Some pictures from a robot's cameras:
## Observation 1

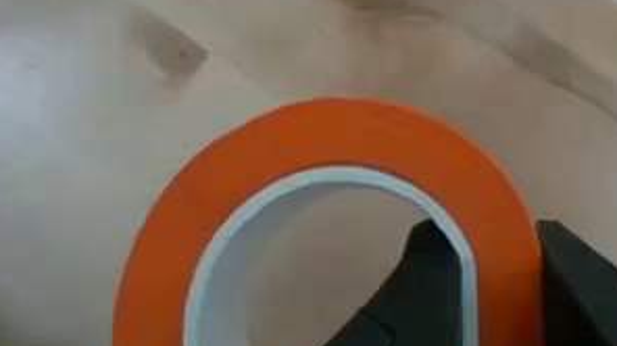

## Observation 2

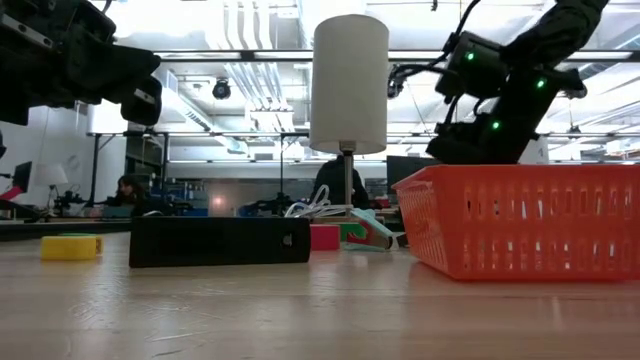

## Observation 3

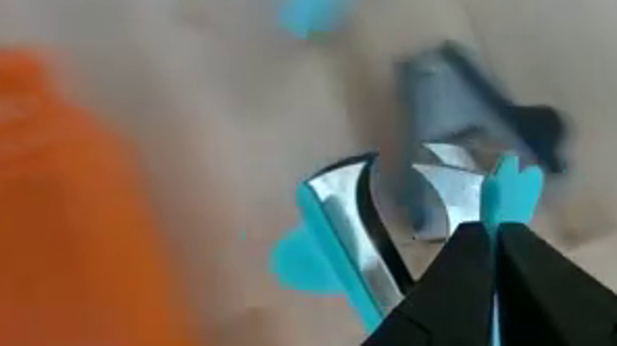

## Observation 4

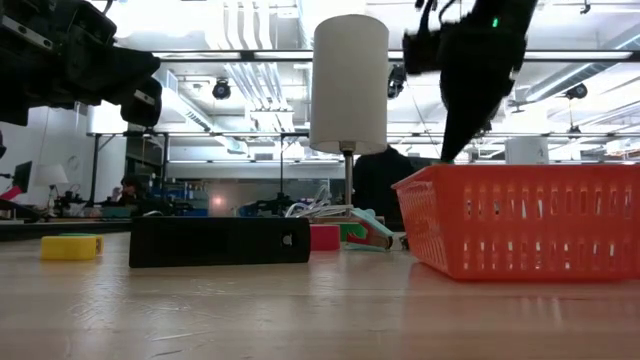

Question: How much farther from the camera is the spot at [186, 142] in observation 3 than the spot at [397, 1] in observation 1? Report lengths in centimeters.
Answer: 6.2 cm

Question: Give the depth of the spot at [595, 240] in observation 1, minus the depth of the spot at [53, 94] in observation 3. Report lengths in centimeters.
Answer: -3.5 cm

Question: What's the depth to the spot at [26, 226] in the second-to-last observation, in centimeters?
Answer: 21.9 cm

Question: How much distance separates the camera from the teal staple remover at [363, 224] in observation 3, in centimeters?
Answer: 14.1 cm

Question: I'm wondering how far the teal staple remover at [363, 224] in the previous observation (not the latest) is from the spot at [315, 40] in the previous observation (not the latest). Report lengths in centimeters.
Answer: 8.5 cm

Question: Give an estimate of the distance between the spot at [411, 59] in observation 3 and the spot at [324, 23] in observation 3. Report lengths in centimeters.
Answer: 2.8 cm

